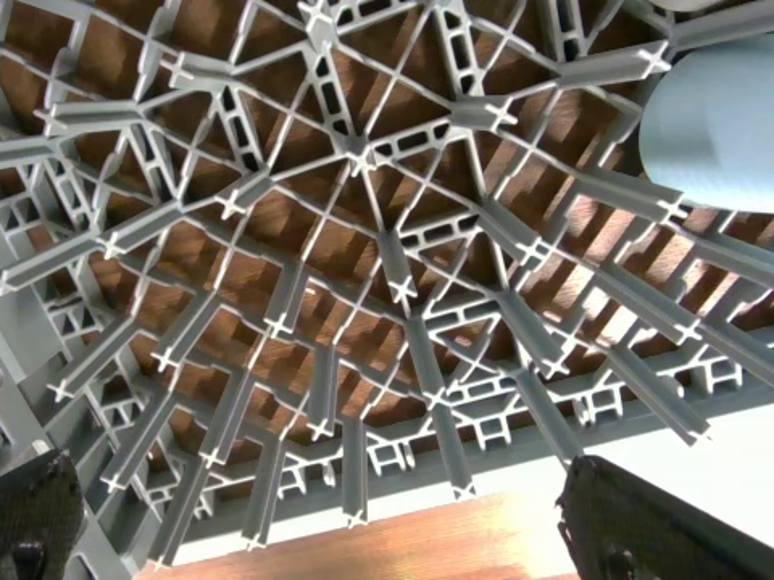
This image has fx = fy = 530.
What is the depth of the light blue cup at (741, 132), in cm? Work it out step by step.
Real span ≈ 6.8 cm
Edges: (741, 41), (741, 210)
Span in pixels = 210 − 41 = 169 px
Depth = focal length × real span / span in pixels = 530 × 6.8 / 169 = 21.3 cm
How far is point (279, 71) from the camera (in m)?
0.266
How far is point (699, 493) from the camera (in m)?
0.353
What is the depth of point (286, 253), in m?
0.303
